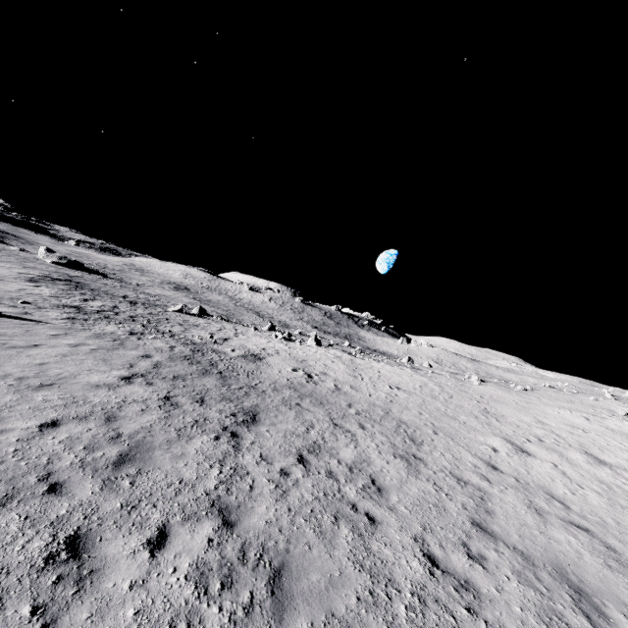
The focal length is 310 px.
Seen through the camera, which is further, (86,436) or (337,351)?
(337,351)

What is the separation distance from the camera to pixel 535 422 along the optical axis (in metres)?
16.1

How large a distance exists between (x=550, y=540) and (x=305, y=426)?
22.4 feet

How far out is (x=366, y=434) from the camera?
11.2 meters

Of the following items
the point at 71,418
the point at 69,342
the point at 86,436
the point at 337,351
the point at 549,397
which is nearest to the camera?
the point at 86,436

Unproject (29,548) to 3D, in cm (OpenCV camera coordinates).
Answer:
(-370, 305, 409)

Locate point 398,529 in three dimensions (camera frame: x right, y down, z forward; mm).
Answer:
(1746, 4432, 6461)

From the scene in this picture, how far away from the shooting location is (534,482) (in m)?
10.1

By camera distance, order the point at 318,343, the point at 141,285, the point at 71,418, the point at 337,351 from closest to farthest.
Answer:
the point at 71,418 → the point at 337,351 → the point at 318,343 → the point at 141,285

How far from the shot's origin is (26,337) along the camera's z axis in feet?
40.8

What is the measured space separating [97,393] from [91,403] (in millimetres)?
753

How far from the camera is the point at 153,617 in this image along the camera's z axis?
12.1 ft

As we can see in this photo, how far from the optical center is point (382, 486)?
7969mm

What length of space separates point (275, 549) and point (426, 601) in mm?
2485

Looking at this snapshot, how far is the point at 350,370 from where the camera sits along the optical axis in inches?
873

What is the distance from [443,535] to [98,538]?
20.7 feet

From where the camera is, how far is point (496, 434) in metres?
13.8

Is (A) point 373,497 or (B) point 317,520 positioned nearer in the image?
(B) point 317,520

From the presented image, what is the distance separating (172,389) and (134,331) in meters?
10.4

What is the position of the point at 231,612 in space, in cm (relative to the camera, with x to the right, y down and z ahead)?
(-105, 378, 397)

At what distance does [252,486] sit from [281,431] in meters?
3.13

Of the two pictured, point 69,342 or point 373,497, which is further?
point 69,342

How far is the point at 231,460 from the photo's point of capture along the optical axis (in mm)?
7371
